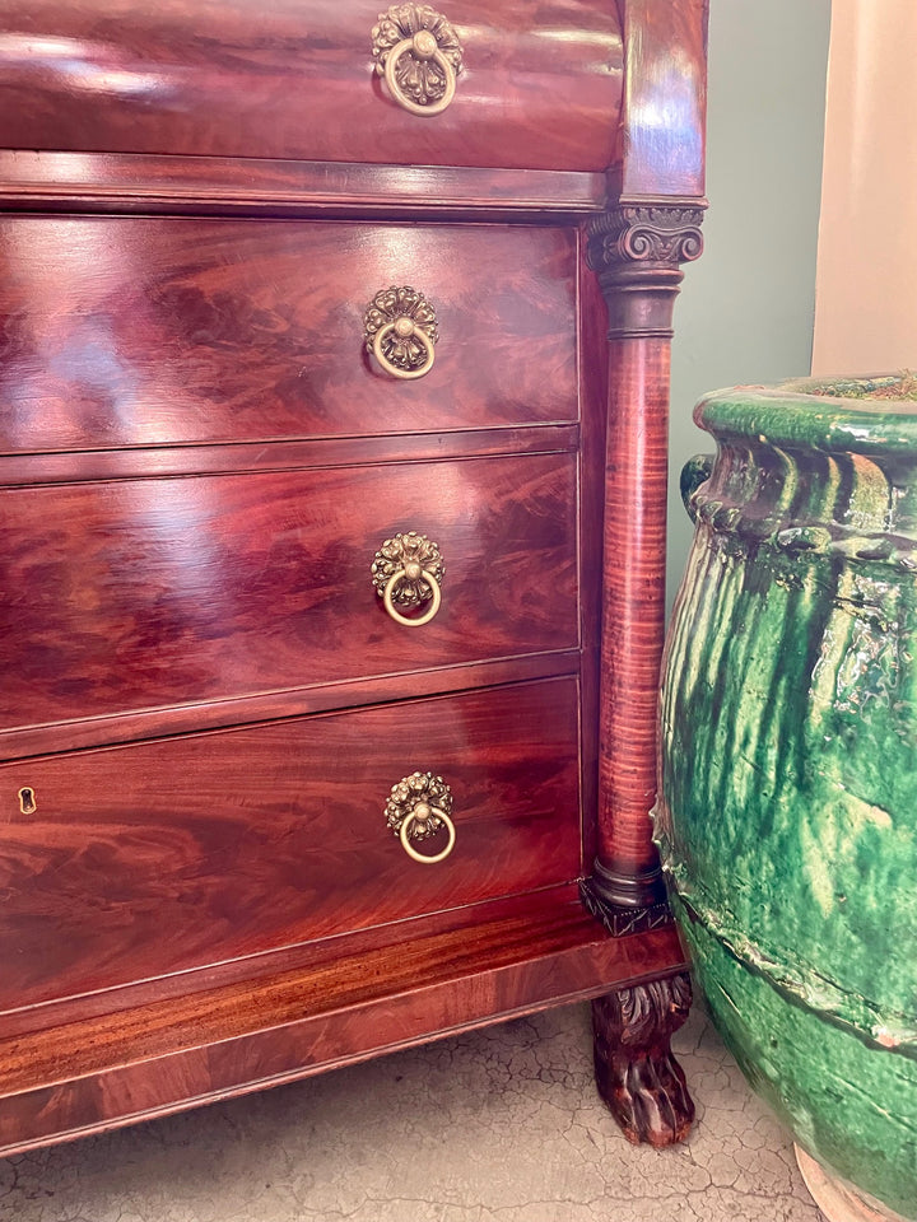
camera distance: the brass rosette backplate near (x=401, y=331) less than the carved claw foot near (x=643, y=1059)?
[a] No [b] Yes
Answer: b
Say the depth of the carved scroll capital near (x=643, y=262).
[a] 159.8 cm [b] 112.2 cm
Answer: b
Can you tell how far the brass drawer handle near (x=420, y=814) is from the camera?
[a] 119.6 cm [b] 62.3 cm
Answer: a
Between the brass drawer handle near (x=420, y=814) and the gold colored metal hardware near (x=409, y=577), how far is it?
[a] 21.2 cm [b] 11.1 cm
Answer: a
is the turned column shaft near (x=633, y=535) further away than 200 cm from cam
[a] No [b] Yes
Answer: a
